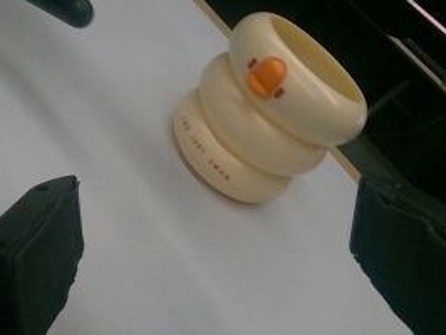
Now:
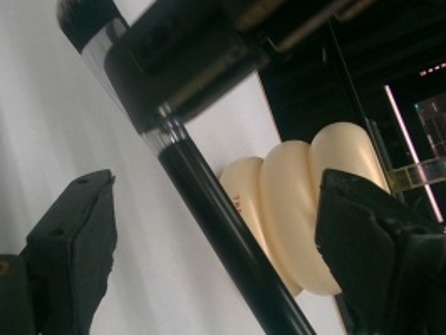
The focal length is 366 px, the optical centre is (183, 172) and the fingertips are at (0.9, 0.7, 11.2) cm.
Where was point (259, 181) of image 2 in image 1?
[202, 108]
